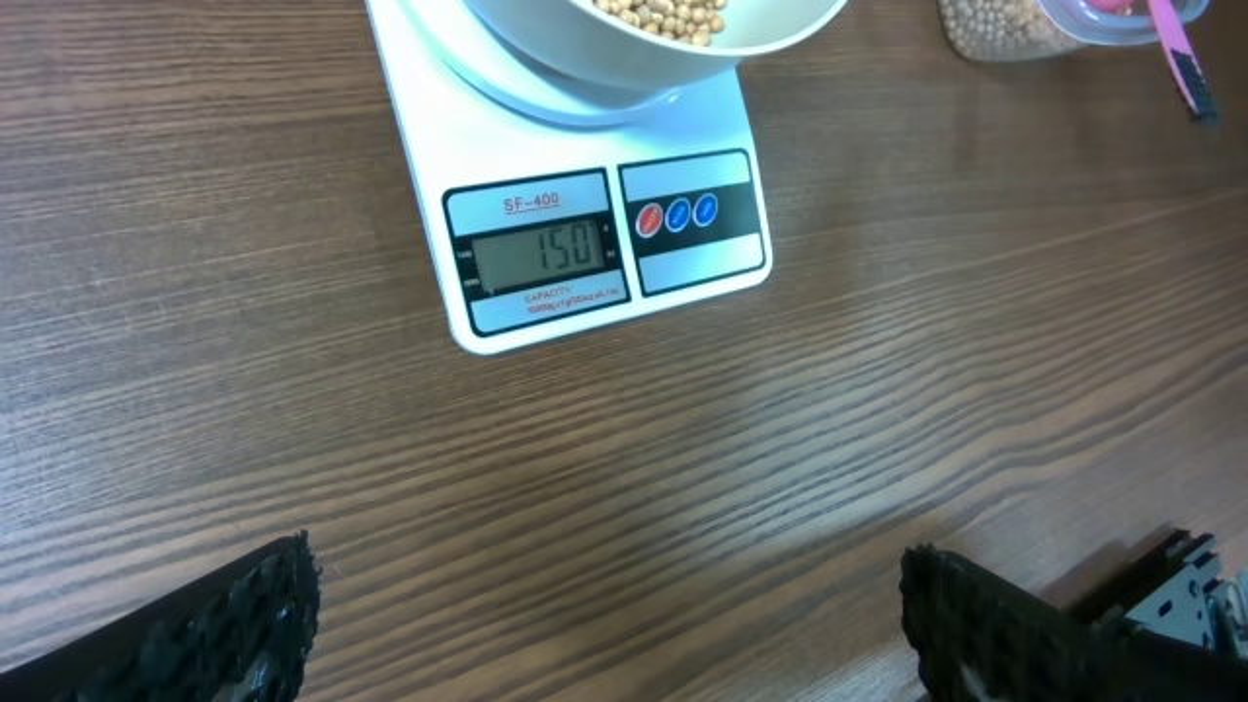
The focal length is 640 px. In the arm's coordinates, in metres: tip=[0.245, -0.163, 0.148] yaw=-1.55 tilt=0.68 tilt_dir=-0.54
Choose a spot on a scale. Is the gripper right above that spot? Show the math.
Scale: at (587, 182)
Where the gripper would land: (455, 481)
Gap right in the image ≈ 0.043 m
Gap up in the image ≈ 0.117 m
Image right, in the arm's axes = (cos(yaw), sin(yaw)) = (cos(-1.55), sin(-1.55)) = (0.021, -1.000)
Image up, in the arm's axes = (-sin(yaw), cos(yaw)) = (1.000, 0.021)
Move = gap right · image right + gap up · image up = 0.043 · (0.021, -1.000) + 0.117 · (1.000, 0.021) = (0.118, -0.041) m
Goal = tip + move = (0.245, -0.163) + (0.118, -0.041) = (0.363, -0.204) m
Distance to move = √(0.118² + (-0.041)²) = 0.125 m
Lined up (within 0.02 m)? 0.125 ≥ 0.02, so no
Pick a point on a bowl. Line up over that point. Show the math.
Bowl: at (560, 30)
Where the gripper would land: (455, 481)
Gap right in the image ≈ 0.012 m
Gap up in the image ≈ 0.137 m
Image right, in the arm's axes = (cos(yaw), sin(yaw)) = (cos(-1.55), sin(-1.55)) = (0.021, -1.000)
Image up, in the arm's axes = (-sin(yaw), cos(yaw)) = (1.000, 0.021)
Move = gap right · image right + gap up · image up = 0.012 · (0.021, -1.000) + 0.137 · (1.000, 0.021) = (0.137, -0.009) m
Goal = tip + move = (0.245, -0.163) + (0.137, -0.009) = (0.382, -0.172) m
Distance to move = √(0.137² + (-0.009)²) = 0.137 m
Already lined up (within 0.02 m)? 0.137 ≥ 0.02, so no
